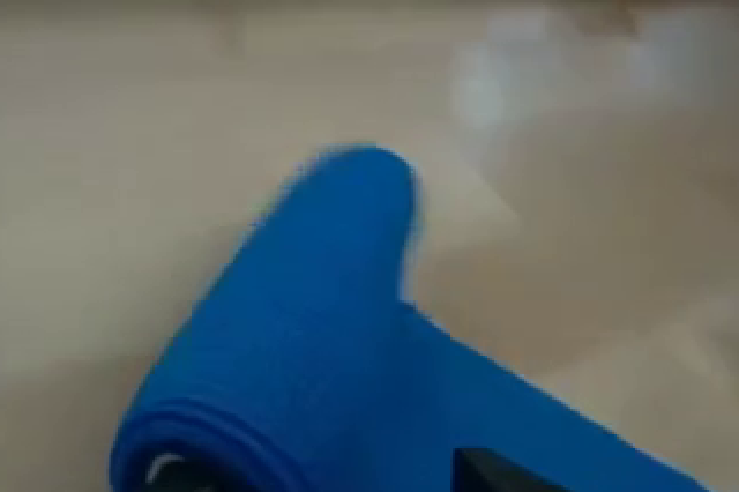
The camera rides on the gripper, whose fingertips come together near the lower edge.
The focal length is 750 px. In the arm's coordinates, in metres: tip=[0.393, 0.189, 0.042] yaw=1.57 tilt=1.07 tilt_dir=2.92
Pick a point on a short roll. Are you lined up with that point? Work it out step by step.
Short roll: pixel (289, 370)
Going straight down, the gripper lands at: (339, 483)
Error right in the image ≈ -0.009 m
Error up in the image ≈ 0.016 m
Image right, in the arm's axes = (cos(yaw), sin(yaw)) = (cos(1.57), sin(1.57)) = (0.001, 1.000)
Image up, in the arm's axes = (-sin(yaw), cos(yaw)) = (-1.000, 0.001)
Move = error right * image right + error up * image up = -0.009 * (0.001, 1.000) + 0.016 * (-1.000, 0.001) = (-0.016, -0.009) m
Target = tip + move = (0.393, 0.189) + (-0.016, -0.009) = (0.377, 0.180) m
Length of the move = sqrt((-0.016)^2 + (-0.009)^2) = 0.018 m
Lined up (within 0.02 m)? 0.018 < 0.02, so yes
